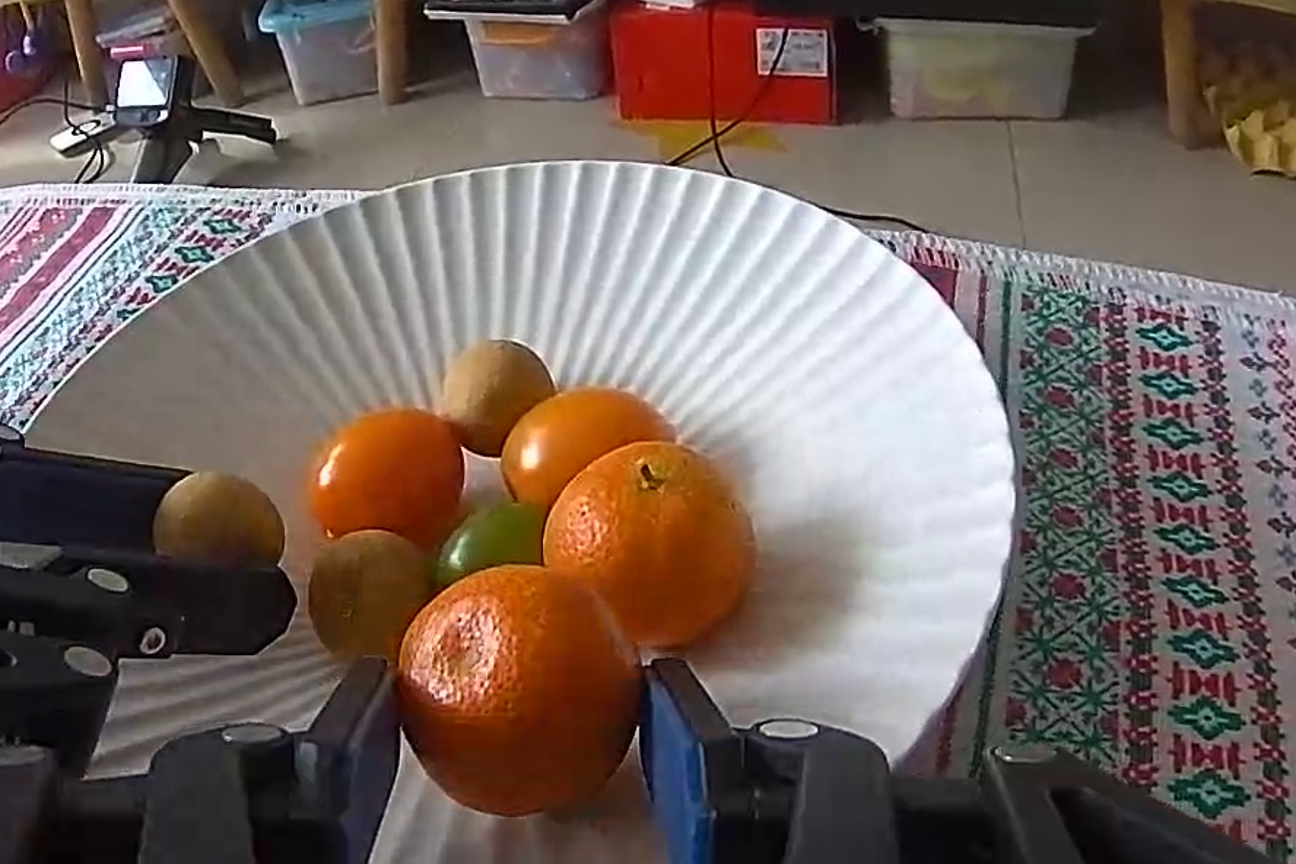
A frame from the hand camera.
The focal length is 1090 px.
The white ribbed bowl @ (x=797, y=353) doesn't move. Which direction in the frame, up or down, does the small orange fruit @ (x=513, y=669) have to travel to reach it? up
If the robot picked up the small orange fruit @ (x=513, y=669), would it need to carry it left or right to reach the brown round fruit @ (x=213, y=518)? left
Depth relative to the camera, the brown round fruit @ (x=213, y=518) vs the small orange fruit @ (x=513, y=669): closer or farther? farther
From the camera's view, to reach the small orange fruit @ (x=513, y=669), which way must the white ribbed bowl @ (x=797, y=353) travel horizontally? left
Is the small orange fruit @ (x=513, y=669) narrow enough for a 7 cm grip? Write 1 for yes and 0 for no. 1
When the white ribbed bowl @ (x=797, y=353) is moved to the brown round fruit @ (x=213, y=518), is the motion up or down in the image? down
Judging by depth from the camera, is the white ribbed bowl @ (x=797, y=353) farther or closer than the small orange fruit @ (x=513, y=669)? farther
